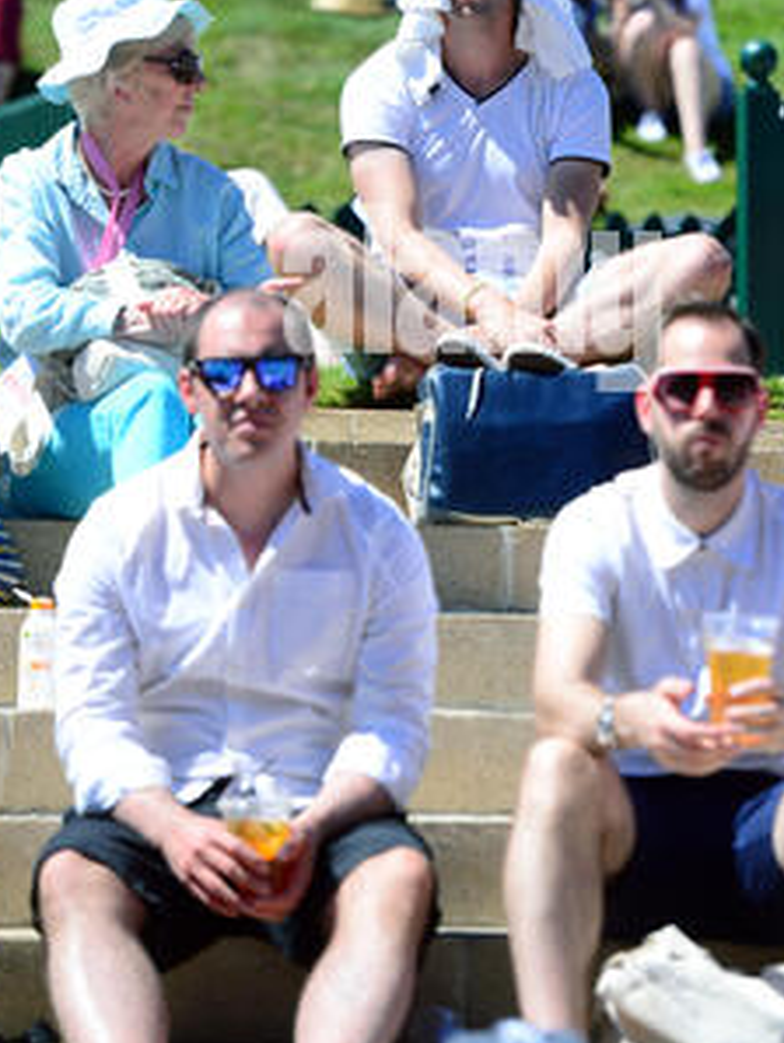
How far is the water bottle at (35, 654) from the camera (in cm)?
1184.4
